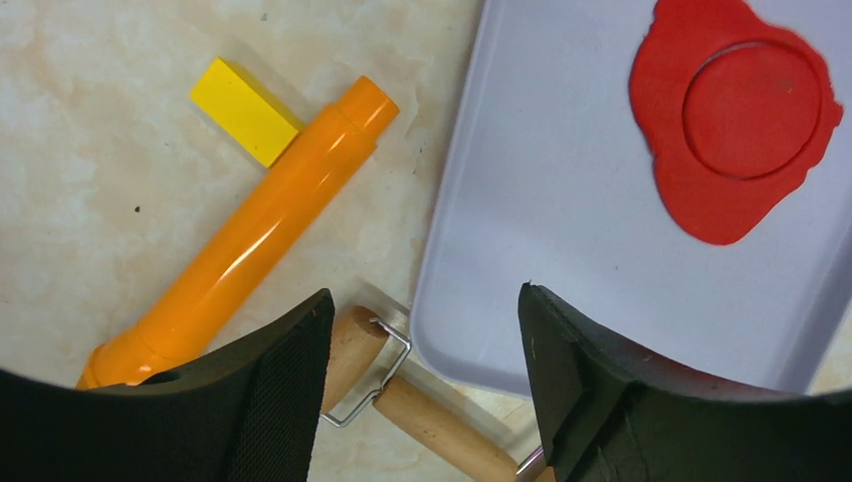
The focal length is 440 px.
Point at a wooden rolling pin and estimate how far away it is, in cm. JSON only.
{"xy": [431, 423], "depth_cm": 23.6}
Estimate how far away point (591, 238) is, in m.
0.232
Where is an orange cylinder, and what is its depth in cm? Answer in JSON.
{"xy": [261, 230], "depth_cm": 20.9}
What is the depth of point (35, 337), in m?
0.262
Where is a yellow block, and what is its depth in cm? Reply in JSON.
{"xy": [244, 123], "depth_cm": 20.4}
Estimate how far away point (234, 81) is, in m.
0.201
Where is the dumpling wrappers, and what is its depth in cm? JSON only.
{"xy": [750, 108], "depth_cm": 21.1}
